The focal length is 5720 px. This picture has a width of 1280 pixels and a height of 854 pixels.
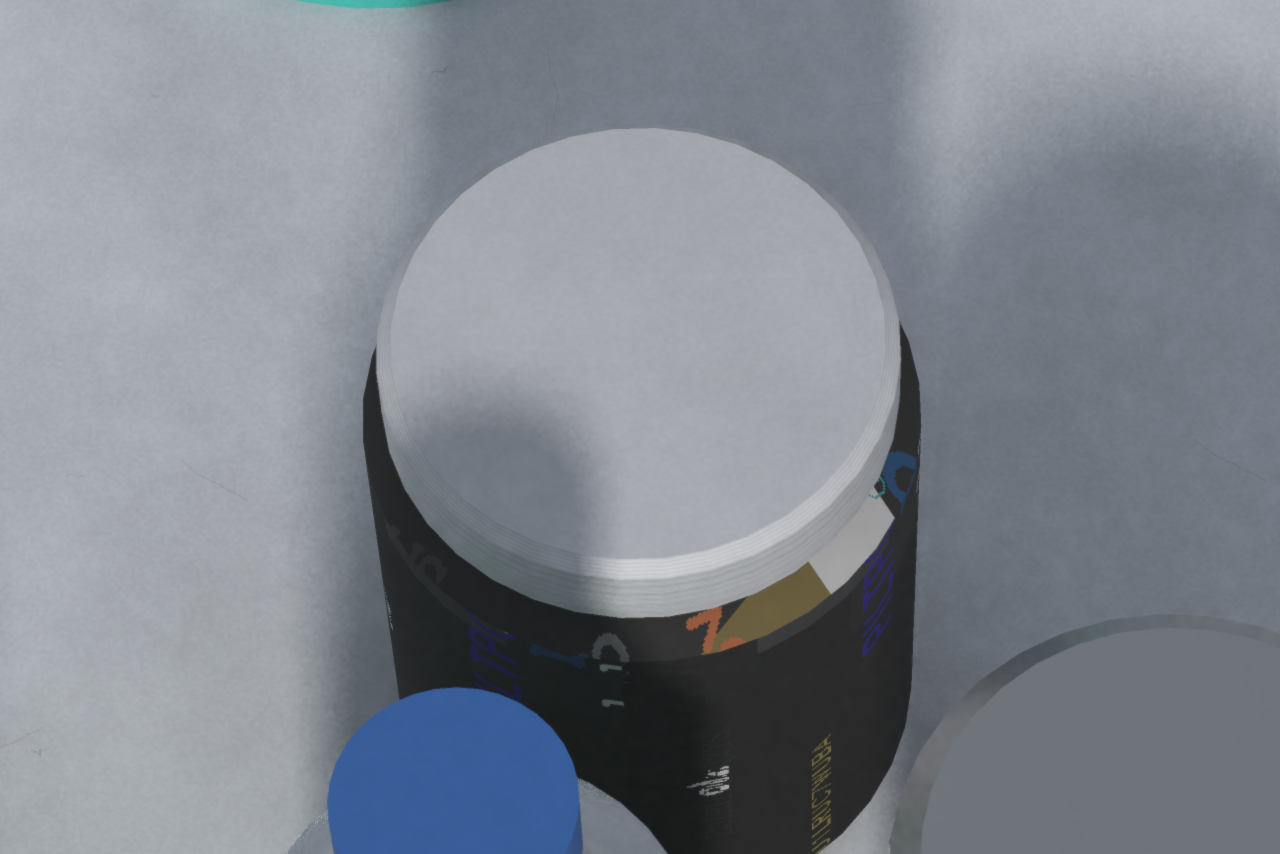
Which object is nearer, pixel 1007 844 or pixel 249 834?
pixel 1007 844

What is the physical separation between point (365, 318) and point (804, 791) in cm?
12.1

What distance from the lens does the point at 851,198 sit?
0.898 m

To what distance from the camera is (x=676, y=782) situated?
2.612ft

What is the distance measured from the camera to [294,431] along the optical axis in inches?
34.65

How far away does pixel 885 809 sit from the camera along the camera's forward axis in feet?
2.778

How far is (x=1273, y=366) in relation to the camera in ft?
2.891

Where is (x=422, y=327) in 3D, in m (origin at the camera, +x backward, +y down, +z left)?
(-0.765, -0.013, 0.029)

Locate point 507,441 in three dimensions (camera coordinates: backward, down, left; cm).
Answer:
(-75.7, 0.2, 1.8)

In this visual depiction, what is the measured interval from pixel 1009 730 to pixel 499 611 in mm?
76

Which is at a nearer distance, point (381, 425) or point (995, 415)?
point (381, 425)

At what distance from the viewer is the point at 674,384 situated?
76.0 centimetres

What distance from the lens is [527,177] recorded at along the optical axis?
2.547 feet

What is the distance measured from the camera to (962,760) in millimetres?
729

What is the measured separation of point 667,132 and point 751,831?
0.347 ft
